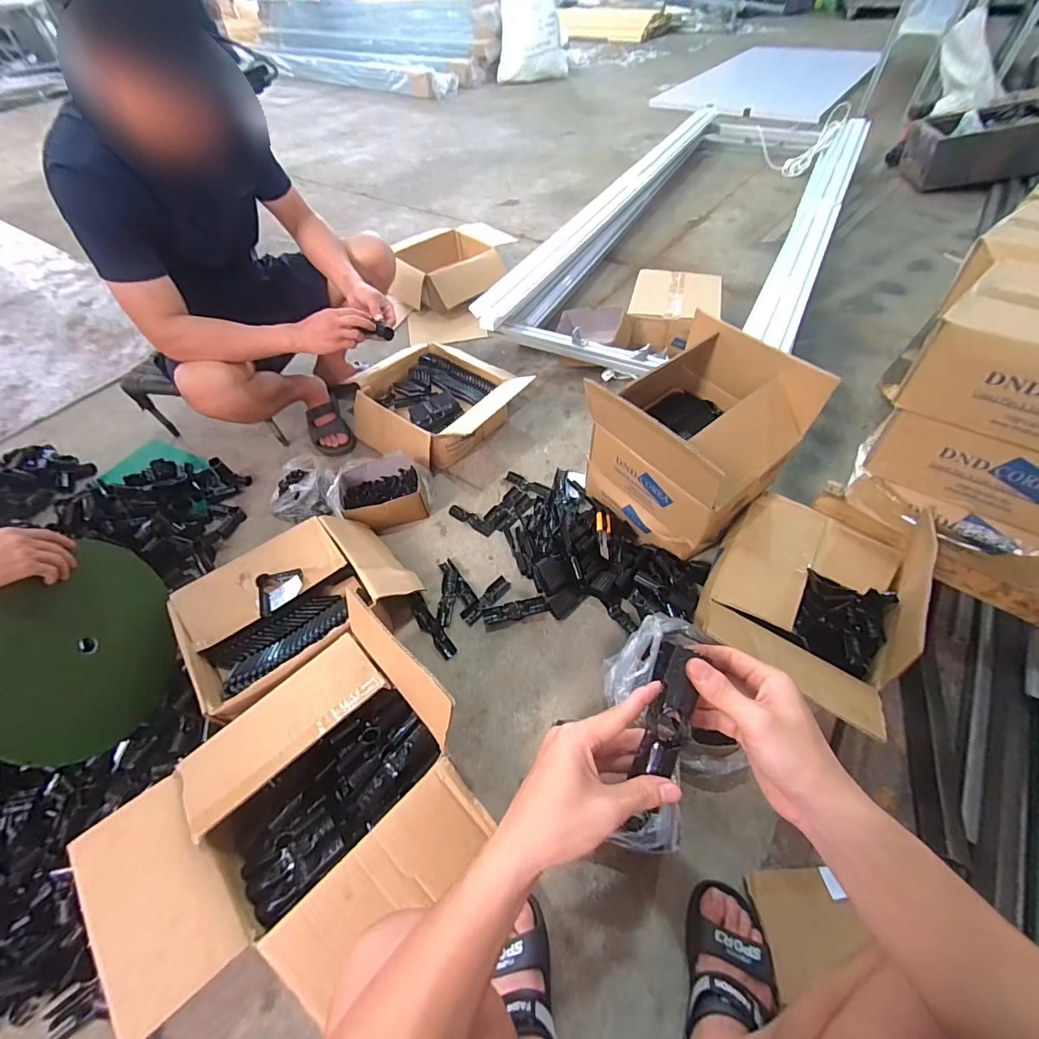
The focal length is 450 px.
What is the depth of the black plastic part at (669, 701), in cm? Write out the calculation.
Edge pixels: (686, 638), (654, 776)
True size ≈ 12.1 cm
Size in pixels = √((686 − 654)² + (776 − 638)²) = 142 px
Depth = focal length × true size / size in pixels = 450 × 12.1 / 142 = 38.3 cm
